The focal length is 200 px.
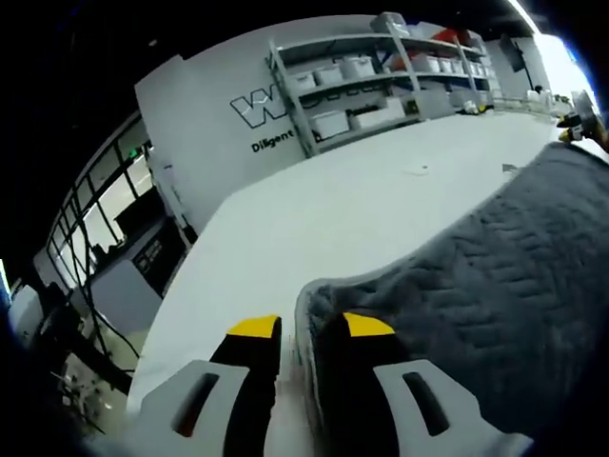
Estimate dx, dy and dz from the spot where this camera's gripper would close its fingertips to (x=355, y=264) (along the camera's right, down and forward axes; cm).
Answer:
(4.4, -1.8, 5.1)

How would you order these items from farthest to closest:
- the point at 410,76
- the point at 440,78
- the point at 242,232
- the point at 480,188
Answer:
the point at 440,78 > the point at 410,76 > the point at 242,232 > the point at 480,188

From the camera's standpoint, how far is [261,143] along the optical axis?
2.252 meters

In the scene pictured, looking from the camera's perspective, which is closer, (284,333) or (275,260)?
(284,333)

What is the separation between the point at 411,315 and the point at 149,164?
2492 millimetres

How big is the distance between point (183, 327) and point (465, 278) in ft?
0.885

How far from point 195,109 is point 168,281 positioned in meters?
1.994

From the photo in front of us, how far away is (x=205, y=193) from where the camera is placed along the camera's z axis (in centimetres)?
220.5

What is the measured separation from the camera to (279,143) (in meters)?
2.299

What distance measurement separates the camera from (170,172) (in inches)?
74.57

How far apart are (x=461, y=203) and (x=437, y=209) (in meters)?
0.035

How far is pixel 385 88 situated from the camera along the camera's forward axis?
2.246 metres

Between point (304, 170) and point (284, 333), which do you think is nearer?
point (284, 333)

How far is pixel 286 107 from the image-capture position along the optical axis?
2145 mm

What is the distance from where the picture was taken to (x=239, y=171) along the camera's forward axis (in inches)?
90.23

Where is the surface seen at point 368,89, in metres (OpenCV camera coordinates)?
(0.823, -1.897, 2.226)

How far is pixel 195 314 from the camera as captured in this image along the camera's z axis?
0.189m

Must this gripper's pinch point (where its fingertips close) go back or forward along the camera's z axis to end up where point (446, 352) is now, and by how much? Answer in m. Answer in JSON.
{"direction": "back", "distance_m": 0.051}

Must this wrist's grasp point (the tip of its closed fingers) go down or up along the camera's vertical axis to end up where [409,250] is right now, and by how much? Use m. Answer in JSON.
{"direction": "up", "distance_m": 0.030}

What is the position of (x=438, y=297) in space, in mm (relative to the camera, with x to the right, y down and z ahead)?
(84, 45, 106)

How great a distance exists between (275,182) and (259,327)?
0.615m

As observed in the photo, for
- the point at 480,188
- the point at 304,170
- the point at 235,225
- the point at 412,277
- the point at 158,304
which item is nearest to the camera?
the point at 412,277

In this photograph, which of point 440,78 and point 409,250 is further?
point 440,78

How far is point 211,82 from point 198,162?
3.438ft

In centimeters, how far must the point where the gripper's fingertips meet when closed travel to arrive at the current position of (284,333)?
3.4

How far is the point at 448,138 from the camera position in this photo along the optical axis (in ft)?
1.400

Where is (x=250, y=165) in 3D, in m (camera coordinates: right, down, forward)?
(-0.708, -0.760, 2.307)
